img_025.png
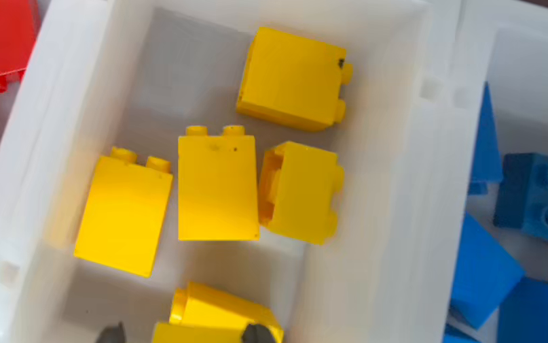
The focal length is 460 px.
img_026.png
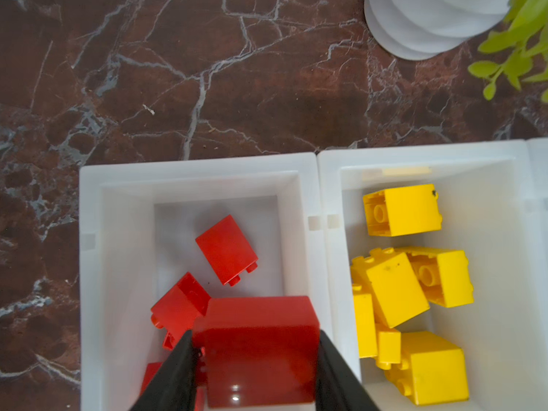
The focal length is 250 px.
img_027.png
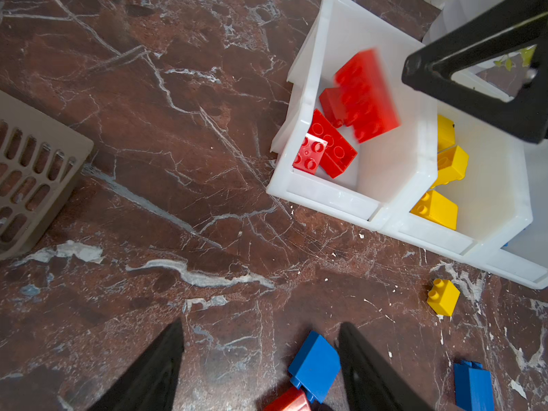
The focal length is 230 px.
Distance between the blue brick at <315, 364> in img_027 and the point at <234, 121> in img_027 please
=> 22.8 cm
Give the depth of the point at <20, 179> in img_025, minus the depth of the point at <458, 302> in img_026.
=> -3.3 cm
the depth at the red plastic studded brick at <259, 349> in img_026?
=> 8.1 cm
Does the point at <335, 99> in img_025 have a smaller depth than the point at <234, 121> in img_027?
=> Yep
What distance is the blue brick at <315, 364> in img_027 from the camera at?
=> 20.1 cm
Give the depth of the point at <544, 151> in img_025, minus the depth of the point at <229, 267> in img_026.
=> 6.8 cm
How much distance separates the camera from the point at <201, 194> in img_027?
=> 21.3 cm
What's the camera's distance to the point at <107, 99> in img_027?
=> 20.2 cm
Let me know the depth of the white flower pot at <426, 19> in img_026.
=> 18.3 cm
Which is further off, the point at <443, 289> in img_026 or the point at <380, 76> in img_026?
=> The point at <380, 76> in img_026
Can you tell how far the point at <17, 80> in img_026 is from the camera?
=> 18.6 cm
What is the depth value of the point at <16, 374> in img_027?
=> 14.4 cm
